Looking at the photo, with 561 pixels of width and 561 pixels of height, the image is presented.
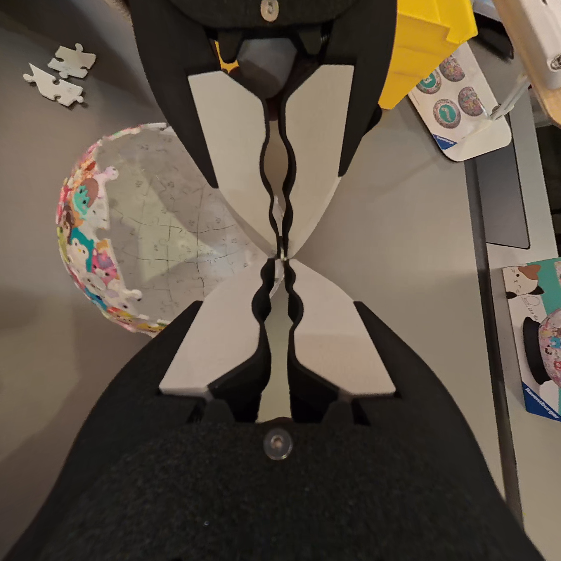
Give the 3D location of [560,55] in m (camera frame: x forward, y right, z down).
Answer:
(0.204, 0.243, -0.195)

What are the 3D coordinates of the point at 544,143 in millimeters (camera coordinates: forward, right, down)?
(1673, 1876, -977)

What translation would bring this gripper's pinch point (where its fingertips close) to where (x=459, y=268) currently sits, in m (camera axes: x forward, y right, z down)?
(0.171, 0.239, -0.006)

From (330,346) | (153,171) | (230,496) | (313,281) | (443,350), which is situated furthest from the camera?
(443,350)

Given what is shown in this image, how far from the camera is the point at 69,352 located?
0.604 ft

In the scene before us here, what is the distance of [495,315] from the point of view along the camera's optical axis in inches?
12.50

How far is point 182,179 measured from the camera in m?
0.147

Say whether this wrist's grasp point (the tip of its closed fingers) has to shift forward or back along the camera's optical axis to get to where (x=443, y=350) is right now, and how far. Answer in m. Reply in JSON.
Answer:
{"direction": "forward", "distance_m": 0.142}

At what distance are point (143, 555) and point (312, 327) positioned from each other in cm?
6.2

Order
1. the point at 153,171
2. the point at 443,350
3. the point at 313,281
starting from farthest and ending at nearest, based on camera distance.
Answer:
the point at 443,350
the point at 153,171
the point at 313,281

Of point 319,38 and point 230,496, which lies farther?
point 319,38

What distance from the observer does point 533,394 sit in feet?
0.979

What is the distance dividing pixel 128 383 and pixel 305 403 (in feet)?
0.641

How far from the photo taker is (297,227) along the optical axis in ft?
0.415

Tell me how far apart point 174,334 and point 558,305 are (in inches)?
16.37

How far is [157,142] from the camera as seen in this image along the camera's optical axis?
127mm

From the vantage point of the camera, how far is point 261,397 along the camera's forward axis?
0.218 m

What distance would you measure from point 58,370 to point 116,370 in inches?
1.53

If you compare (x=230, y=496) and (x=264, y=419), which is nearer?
(x=230, y=496)

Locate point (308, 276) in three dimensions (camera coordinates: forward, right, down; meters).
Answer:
(0.109, 0.013, -0.002)

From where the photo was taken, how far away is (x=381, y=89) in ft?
0.310

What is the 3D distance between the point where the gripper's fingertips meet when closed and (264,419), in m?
0.156

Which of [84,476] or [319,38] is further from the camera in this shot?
[319,38]

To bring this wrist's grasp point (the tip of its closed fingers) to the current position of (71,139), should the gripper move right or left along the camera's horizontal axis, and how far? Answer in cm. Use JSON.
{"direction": "left", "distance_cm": 18.6}

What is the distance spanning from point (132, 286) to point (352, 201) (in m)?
0.253

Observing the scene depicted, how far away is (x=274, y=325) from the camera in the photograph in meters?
0.234

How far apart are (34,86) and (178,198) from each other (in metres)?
0.201
